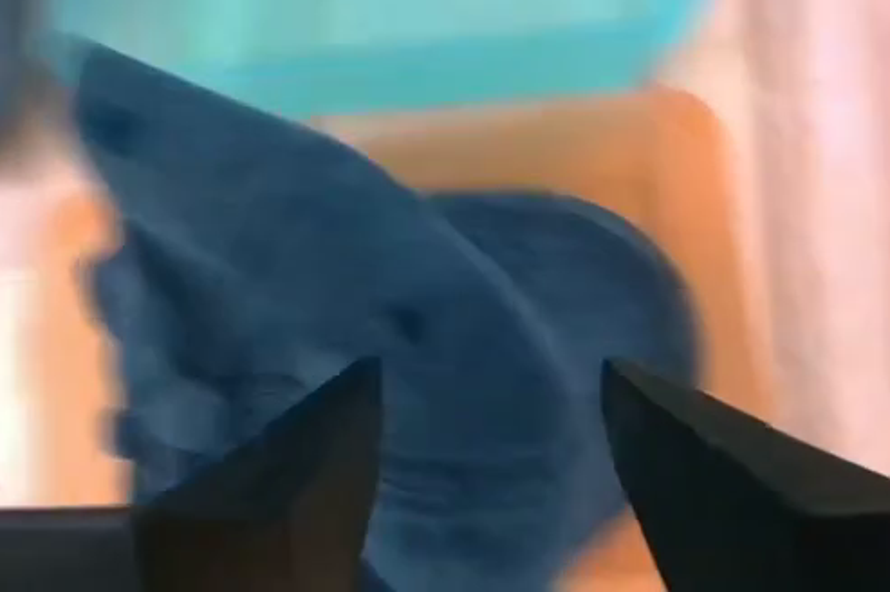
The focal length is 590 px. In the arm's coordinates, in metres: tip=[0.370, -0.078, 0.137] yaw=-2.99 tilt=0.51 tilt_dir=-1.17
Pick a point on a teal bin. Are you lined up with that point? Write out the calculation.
Teal bin: pixel (320, 29)
Where the gripper would land: (492, 372)
Error right in the image ~ -0.085 m
Error up in the image ~ 0.162 m
Image right, in the arm's axes = (cos(yaw), sin(yaw)) = (cos(-2.99), sin(-2.99)) = (-0.989, -0.151)
Image up, in the arm's axes = (-sin(yaw), cos(yaw)) = (0.151, -0.989)
Move = error right * image right + error up * image up = -0.085 * (-0.989, -0.151) + 0.162 * (0.151, -0.989) = (0.109, -0.147) m
New position = tip + move = (0.370, -0.078) + (0.109, -0.147) = (0.479, -0.225) m
Distance to move = sqrt(0.109**2 + (-0.147)**2) = 0.183 m
Lined up (within 0.02 m)? 0.183 >= 0.02, so no
